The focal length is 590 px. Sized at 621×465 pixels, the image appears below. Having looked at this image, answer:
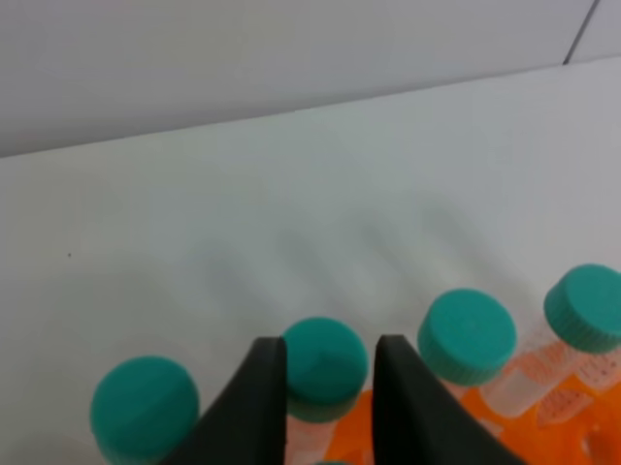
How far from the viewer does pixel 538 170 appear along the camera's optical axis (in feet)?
1.104

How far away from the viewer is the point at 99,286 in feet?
0.829

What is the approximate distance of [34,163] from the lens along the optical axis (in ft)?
0.955

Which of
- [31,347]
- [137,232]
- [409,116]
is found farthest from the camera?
[409,116]

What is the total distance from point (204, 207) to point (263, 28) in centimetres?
9.9

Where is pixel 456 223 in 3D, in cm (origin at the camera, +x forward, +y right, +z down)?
(30.3, 7.2, -0.6)

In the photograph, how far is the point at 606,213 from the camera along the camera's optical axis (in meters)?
0.322

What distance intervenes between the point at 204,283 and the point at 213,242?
0.077ft

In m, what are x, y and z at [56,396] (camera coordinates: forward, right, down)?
(0.221, -0.096, 0.060)

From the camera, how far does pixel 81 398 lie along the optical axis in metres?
0.222

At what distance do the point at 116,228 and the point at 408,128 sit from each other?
17.2 cm

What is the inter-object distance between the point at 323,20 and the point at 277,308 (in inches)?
6.09

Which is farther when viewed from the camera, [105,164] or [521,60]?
[521,60]

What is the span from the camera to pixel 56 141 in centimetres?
31.3

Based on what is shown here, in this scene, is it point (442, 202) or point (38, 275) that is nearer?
point (38, 275)

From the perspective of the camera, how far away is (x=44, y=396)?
0.221 metres

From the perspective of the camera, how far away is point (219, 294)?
25.9 centimetres

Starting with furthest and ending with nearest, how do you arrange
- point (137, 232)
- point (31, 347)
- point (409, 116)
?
point (409, 116) → point (137, 232) → point (31, 347)

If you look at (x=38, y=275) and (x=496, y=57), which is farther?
(x=496, y=57)

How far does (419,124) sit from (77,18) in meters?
0.189

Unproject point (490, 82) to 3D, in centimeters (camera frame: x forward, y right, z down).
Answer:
(38.2, 11.2, -9.8)

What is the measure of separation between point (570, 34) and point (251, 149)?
0.227 metres

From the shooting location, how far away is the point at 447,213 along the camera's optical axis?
306 mm
